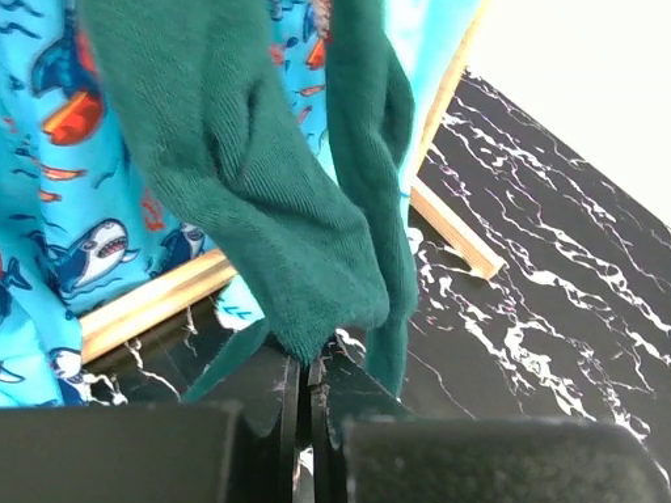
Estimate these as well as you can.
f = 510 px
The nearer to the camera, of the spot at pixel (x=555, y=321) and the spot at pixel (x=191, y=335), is the spot at pixel (x=191, y=335).
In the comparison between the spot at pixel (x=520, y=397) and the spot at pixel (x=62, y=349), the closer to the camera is the spot at pixel (x=62, y=349).
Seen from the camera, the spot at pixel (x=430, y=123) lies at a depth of 0.46 metres.
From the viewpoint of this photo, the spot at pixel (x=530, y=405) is 0.43 metres away.
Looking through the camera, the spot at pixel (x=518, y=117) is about 0.64 metres away.
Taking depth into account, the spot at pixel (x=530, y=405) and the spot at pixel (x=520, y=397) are 0.01 metres apart.
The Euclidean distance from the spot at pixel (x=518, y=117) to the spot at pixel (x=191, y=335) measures 0.47 metres.
